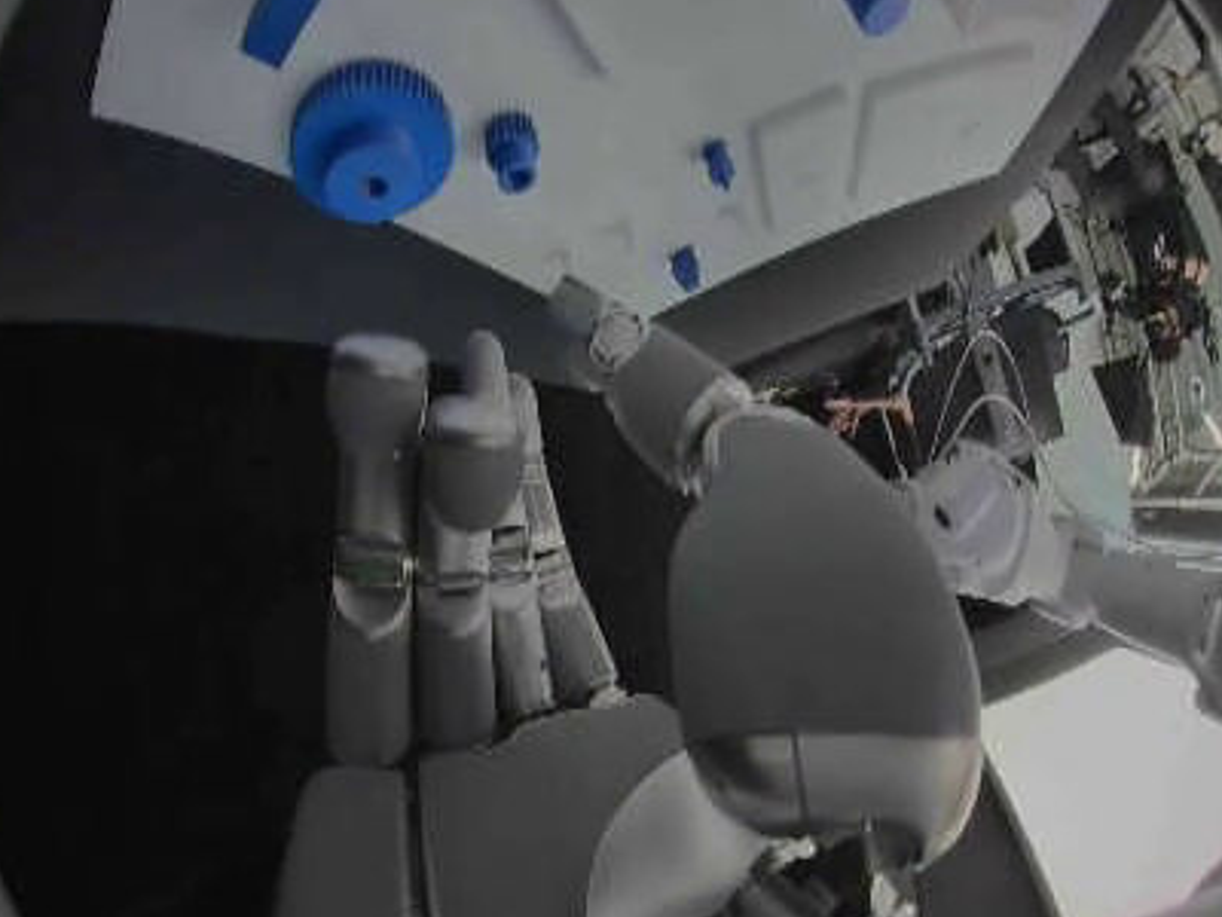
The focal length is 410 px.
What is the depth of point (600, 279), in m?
0.288
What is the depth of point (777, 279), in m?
0.410
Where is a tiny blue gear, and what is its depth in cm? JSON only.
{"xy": [511, 148], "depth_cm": 13.2}
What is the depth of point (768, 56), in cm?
13.3
